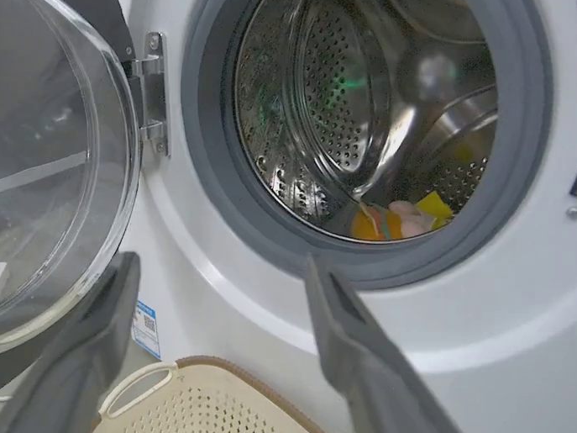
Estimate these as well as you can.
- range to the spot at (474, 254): 358 millimeters
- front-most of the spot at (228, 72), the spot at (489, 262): The spot at (489, 262)
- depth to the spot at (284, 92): 777 millimeters
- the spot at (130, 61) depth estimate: 436 millimeters
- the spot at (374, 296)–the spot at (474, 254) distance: 102 millimeters
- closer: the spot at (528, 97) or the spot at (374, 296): The spot at (528, 97)
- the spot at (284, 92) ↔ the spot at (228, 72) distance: 318 millimeters
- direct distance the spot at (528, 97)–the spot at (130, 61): 365 millimeters
